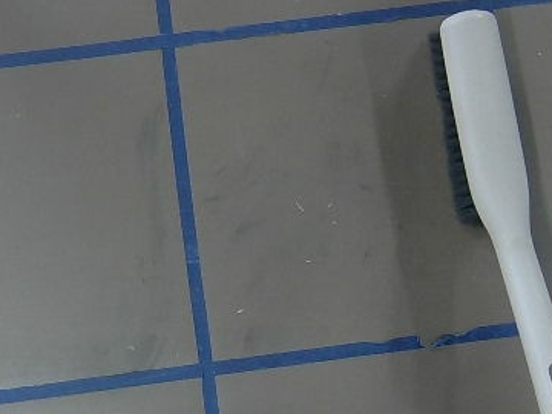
I'd like the distance from the camera to the spot at pixel x=207, y=17.
About 20.4 in.
Between the spot at pixel x=440, y=296 and the spot at pixel x=345, y=227, how far is it?
About 3.3 in.
Could you estimate how far the spot at pixel x=193, y=335 is from the camera?
About 19.7 in.
depth from camera for the spot at pixel x=365, y=181
About 20.4 in.
I want to know how far the spot at pixel x=365, y=181 is from the spot at pixel x=155, y=82.
About 6.6 in.
What's the camera depth reading for the spot at pixel x=155, y=82?
About 20.1 in.
